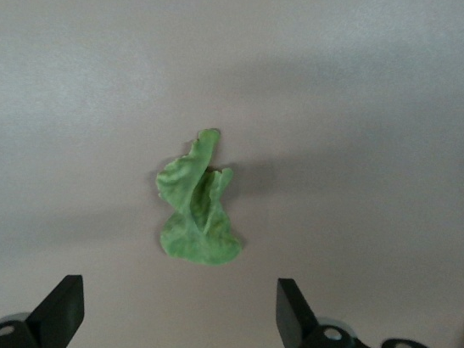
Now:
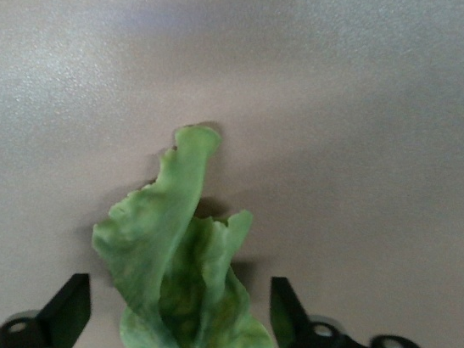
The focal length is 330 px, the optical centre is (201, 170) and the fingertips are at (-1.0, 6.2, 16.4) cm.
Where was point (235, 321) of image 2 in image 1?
[221, 228]
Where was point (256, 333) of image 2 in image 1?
[231, 240]
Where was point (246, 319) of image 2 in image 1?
[226, 231]
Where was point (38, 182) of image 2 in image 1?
[127, 152]
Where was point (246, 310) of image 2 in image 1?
[227, 226]
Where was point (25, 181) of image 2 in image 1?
[121, 151]
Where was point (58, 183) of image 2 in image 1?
[138, 153]
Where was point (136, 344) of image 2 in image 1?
[170, 240]
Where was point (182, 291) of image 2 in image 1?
[199, 205]
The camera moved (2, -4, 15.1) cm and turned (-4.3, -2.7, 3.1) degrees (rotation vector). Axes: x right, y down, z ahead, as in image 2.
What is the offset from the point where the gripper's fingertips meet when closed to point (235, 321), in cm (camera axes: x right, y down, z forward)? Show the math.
Match in image 1: (221, 228)
Lens distortion: small
With the camera's turn undone = (221, 228) rotated by (4.3, 2.7, -3.1) degrees = (239, 201)
Disparity in y = 201 - 321 = -120 px
Pixels from centre = 201 - 170 = 31 px
Depth = (focal length * move down - pixels from centre * move ahead) / disparity = (330 * (-4) - 31 * 15.1) / (-120) = (-1320 - 468.1) / (-120) = -1788.1 / (-120) = 14.9 cm
Right of the camera = (x - centre x) * depth / focal length = (235 - 201) * 14.9 / 330 = 1.5 cm
Down from the camera = (y - centre y) * depth / focal length = (321 - 170) * 14.9 / 330 = 6.8 cm
From the fingertips = (right, down, depth) - fingertips = (1.5, 6.8, 14.9) - (-1.0, 6.2, 16.4) = (2.5, 0.6, -1.5) cm
Between the fingers? maybe
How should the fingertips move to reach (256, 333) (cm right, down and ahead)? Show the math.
Match in image 1: (231, 240)
Lens distortion: small
With the camera's turn undone = (231, 240) rotated by (4.3, 2.7, -3.1) degrees = (249, 213)
Disparity in y = 213 - 333 = -120 px
Pixels from centre = 213 - 170 = 43 px
Depth = (focal length * move down - pixels from centre * move ahead) / disparity = (330 * (-4) - 43 * 15.1) / (-120) = (-1320 - 649.3) / (-120) = -1969.3 / (-120) = 16.4 cm
Right of the camera = (x - centre x) * depth / focal length = (256 - 201) * 16.4 / 330 = 2.7 cm
Down from the camera = (y - centre y) * depth / focal length = (333 - 170) * 16.4 / 330 = 8.1 cm
From the fingertips = (right, down, depth) - fingertips = (2.7, 8.1, 16.4) - (-1.0, 6.2, 16.4) = (3.7, 1.9, 0.0) cm
Between the fingers? no
